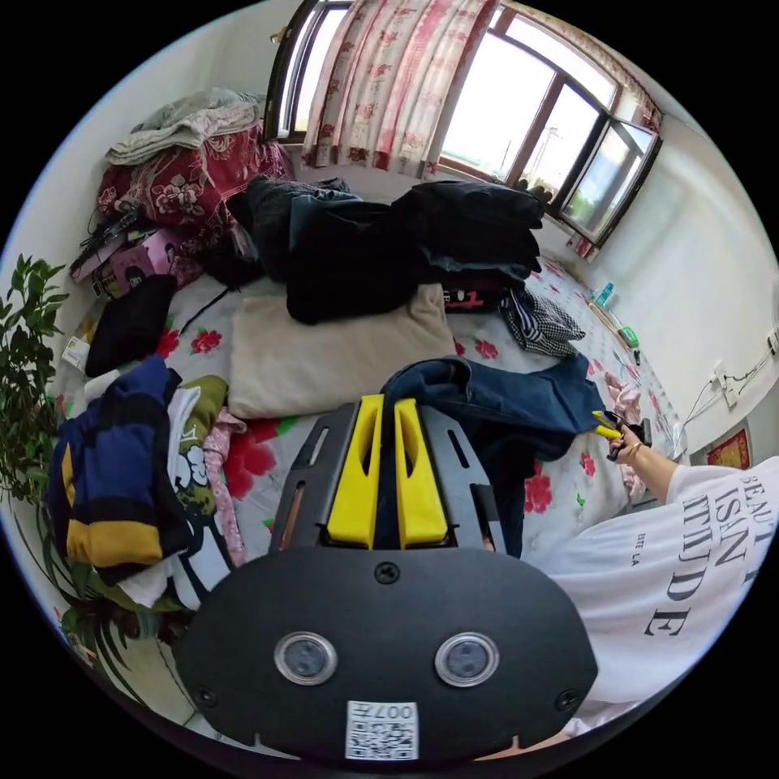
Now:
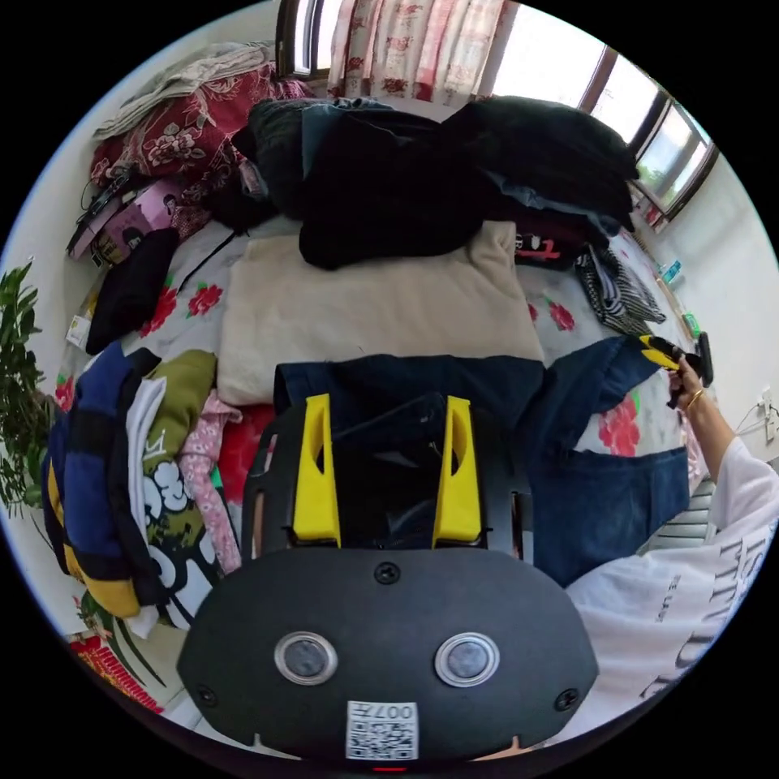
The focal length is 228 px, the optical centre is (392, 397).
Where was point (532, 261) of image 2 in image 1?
[461, 310]
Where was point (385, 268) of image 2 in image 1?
[348, 323]
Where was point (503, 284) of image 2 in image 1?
[435, 330]
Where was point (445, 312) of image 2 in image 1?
[392, 353]
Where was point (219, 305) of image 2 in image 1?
[221, 346]
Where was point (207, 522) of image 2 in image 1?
[218, 504]
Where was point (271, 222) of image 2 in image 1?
[258, 283]
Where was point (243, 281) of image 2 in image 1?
[244, 328]
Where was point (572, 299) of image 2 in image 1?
[496, 334]
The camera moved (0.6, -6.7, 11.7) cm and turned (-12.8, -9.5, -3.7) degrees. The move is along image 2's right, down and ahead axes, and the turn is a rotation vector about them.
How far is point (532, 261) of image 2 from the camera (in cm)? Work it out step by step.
Same point in image 1: (461, 310)
Lens distortion: too large to triangulate
Depth by eye ~ 40.8 cm
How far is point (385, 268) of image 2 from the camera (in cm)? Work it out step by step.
Same point in image 1: (348, 323)
Lens distortion: too large to triangulate
Depth by eye ~ 31.3 cm
